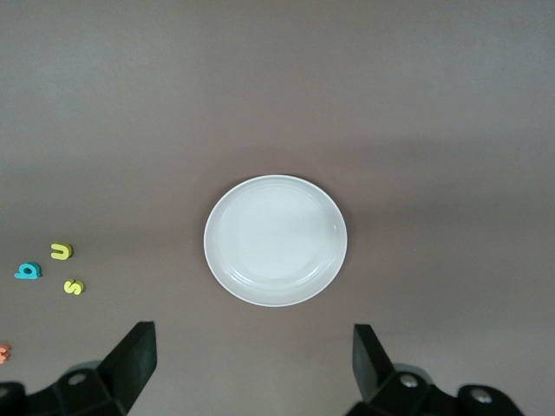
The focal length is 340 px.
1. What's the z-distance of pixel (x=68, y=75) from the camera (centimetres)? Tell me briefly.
The camera sees pixel (x=68, y=75) at a depth of 41.2 centimetres.
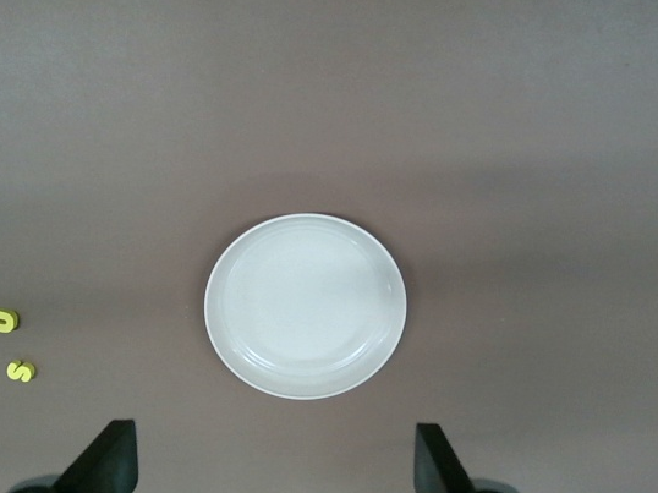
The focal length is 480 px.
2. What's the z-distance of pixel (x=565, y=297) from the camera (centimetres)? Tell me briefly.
The camera sees pixel (x=565, y=297) at a depth of 50.2 centimetres.
